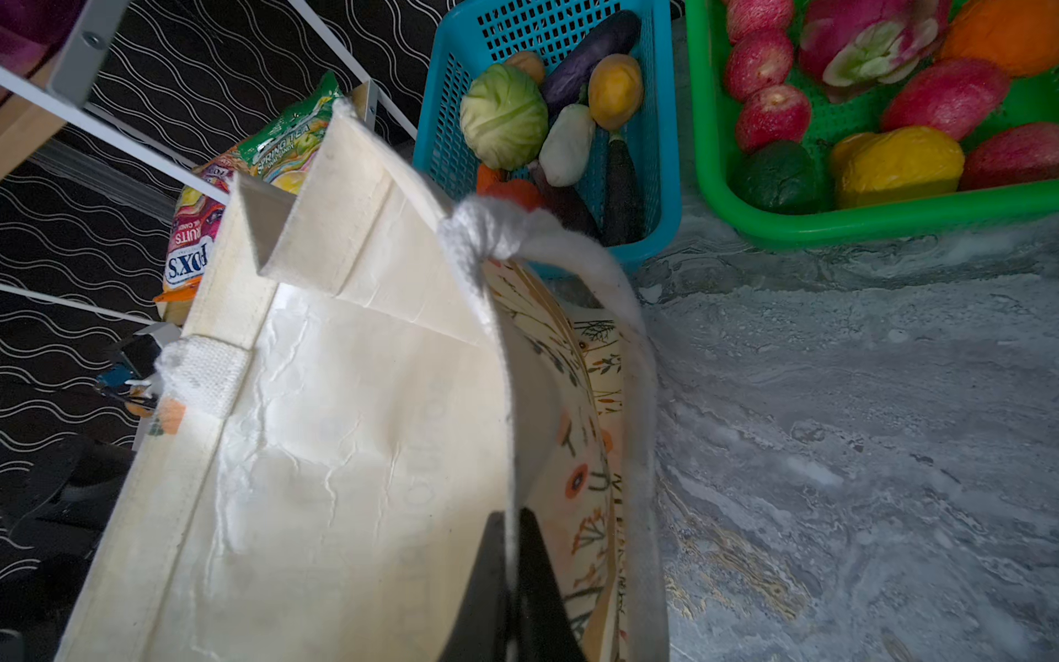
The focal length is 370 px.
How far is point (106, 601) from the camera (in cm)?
18.8
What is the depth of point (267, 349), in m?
0.205
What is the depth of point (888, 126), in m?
0.279
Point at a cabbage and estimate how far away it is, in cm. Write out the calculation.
Location: (502, 108)
Endpoints: (471, 149), (537, 88)
Apparent size = sqrt((537 - 471)^2 + (149 - 88)^2) = 90 px
Actual size ≈ 9.1 cm
Distance = focal length * actual size / apparent size = 370 * 9.1 / 90 = 37.4 cm
